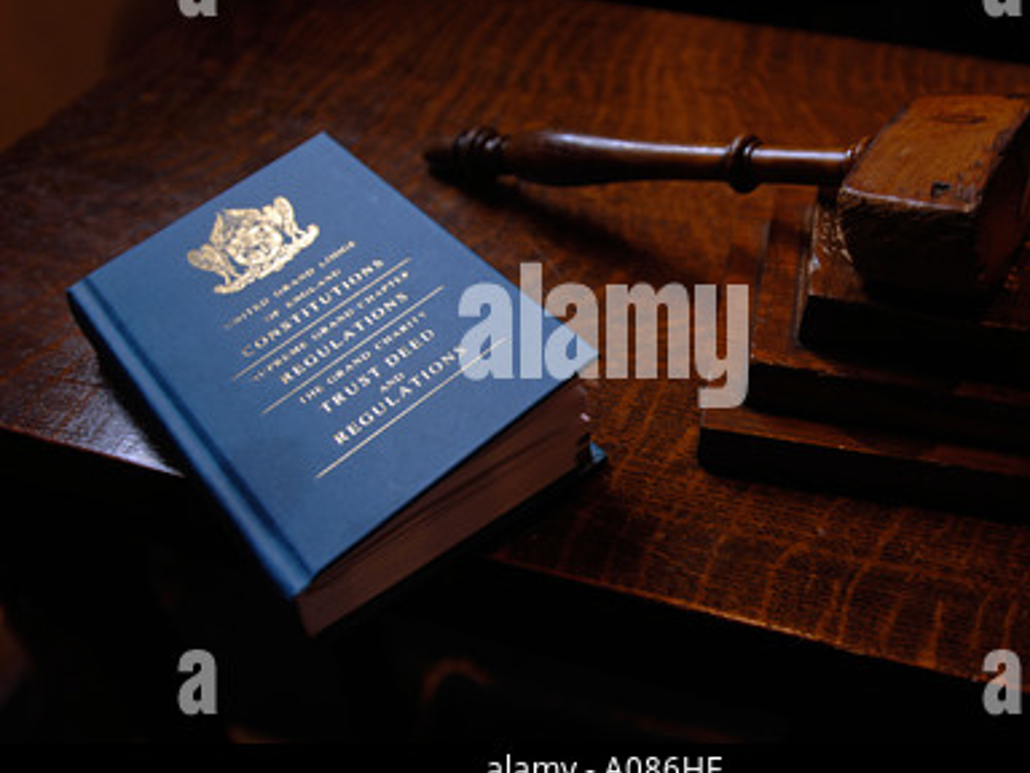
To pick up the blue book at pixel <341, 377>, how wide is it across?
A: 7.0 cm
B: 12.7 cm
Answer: B
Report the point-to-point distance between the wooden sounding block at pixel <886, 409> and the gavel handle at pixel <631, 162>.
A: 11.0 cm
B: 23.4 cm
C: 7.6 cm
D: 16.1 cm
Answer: D
